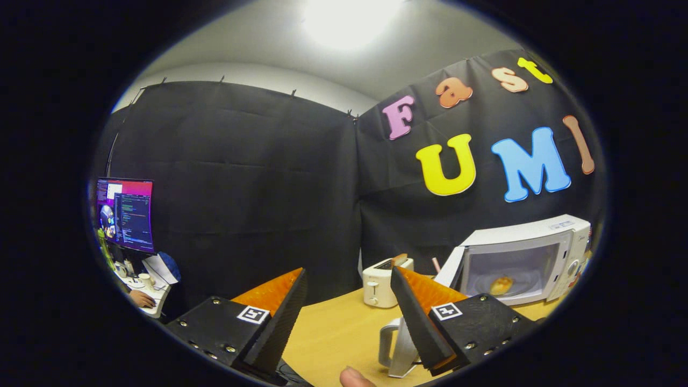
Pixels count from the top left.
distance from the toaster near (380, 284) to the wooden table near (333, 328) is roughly 21.3 centimetres
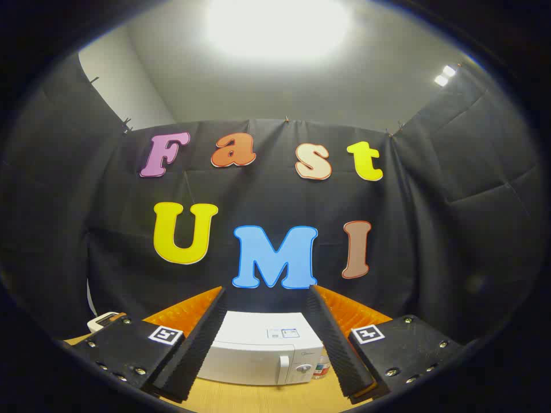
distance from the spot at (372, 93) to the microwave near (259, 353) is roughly 257.6 centimetres
